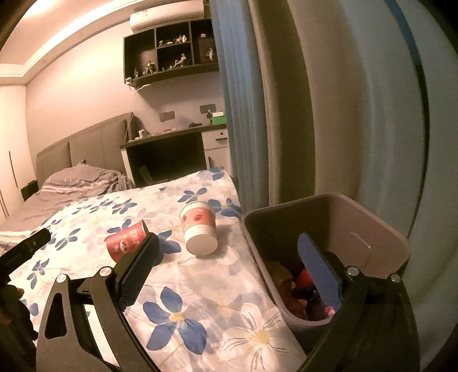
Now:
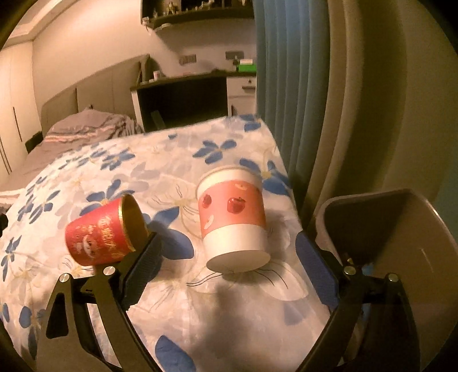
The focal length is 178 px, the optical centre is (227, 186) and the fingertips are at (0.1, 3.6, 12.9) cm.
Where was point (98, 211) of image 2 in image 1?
[126, 230]
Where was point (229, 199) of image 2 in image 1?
[194, 215]
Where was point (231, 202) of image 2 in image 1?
[195, 216]
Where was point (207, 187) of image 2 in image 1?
[184, 212]
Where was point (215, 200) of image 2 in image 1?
[188, 217]
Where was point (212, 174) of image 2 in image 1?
[187, 206]
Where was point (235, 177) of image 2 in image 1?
[198, 206]
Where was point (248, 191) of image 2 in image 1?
[204, 211]
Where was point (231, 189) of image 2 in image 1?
[195, 211]
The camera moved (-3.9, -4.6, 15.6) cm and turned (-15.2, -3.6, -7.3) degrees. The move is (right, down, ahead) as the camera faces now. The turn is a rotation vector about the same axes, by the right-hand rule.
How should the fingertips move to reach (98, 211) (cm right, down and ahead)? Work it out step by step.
Same point in image 1: (126, 230)
Lens distortion: too large to triangulate
Estimated depth ≈ 13.6 cm
Right of the camera ≈ -12.3 cm
Down from the camera ≈ 2.4 cm
Offset = (right, down, depth) - fingertips = (-12.3, 2.4, 13.6) - (0.1, 3.6, 12.9) = (-12.4, -1.2, 0.7) cm
Would the fingertips close on that exact spot? no
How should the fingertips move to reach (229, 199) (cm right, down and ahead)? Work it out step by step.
Same point in image 1: (194, 215)
Lens distortion: small
Without the rotation = (194, 215) rotated by (15.2, 3.6, 7.3) degrees = (205, 164)
Shift in y = 164 - 199 = -35 px
Pixels from centre = 164 - 186 = -22 px
Depth = (focal length × move down - pixels from centre × move ahead) / shift = (178 × (-4.6) - (-22) × 15.6) / (-35) = (-818.8 - (-343.2)) / (-35) = -475.6 / (-35) = 13.6 cm
Right of the camera = (x - centre x) × depth / focal length = (229 - 227) × 13.6 / 178 = 0.2 cm
Down from the camera = (y - centre y) × depth / focal length = (199 - 186) × 13.6 / 178 = 1.0 cm
Offset = (right, down, depth) - fingertips = (0.2, 1.0, 13.6) - (0.1, 3.6, 12.9) = (0.1, -2.6, 0.7) cm
Would the fingertips close on that exact spot? no
